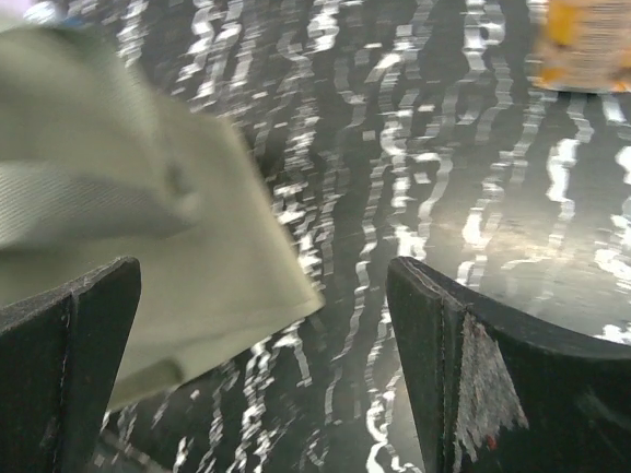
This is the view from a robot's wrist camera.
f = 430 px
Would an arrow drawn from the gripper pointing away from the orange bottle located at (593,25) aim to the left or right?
Left
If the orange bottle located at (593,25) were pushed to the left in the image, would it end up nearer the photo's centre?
Yes
